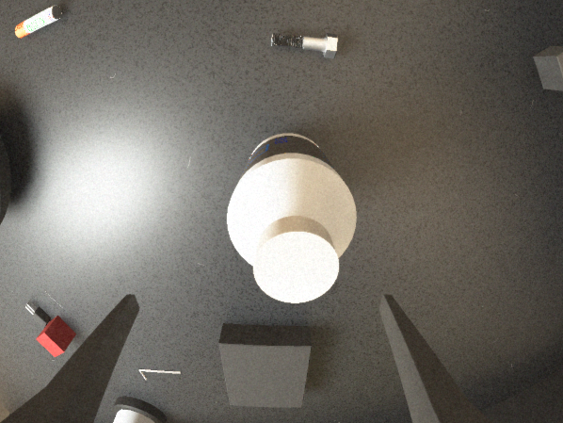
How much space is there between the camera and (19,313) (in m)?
0.290

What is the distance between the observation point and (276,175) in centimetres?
12.1

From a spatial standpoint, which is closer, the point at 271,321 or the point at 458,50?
the point at 458,50

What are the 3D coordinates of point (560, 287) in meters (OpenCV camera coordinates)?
(0.402, 0.108, 0.276)

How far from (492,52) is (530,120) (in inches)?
2.99

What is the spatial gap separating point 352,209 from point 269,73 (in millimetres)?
120

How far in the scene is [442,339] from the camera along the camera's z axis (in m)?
0.294

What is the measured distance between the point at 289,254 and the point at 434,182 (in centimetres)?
17.8

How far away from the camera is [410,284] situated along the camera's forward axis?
25.9cm

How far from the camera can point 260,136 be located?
20.7cm

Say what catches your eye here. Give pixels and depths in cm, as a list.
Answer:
- hex key (152, 370): 31.1 cm
- battery (38, 21): 14.8 cm
- bottle (291, 214): 11.0 cm
- block (558, 68): 14.8 cm
- bolt (310, 43): 17.1 cm
- plug (38, 314): 27.1 cm

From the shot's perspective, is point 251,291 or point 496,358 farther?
point 496,358

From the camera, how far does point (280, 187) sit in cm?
11.7

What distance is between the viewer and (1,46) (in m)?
0.161

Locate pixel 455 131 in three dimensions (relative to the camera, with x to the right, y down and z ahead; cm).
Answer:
(14.1, -6.5, 20.3)

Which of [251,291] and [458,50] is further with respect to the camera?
[251,291]

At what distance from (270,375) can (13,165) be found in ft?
1.131

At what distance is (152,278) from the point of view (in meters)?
0.256
